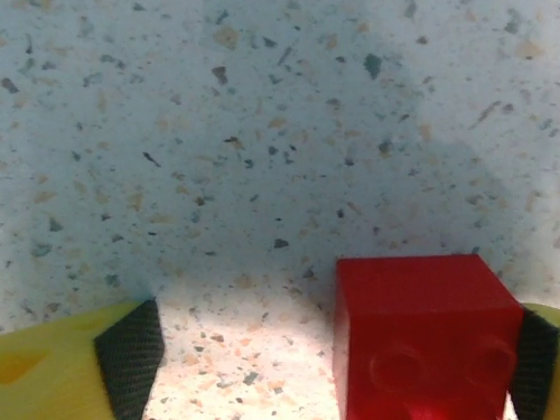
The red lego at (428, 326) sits 1.0in from the gripper's fingertips.
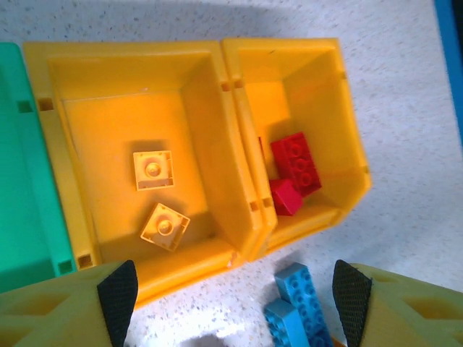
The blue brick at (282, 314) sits 8.2in from the gripper's fingertips.
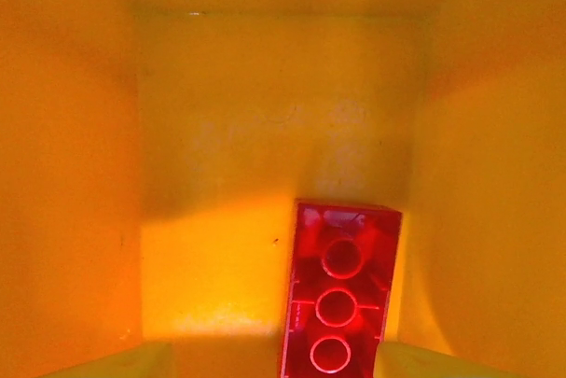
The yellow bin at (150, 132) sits 3.5in from the gripper's fingertips.
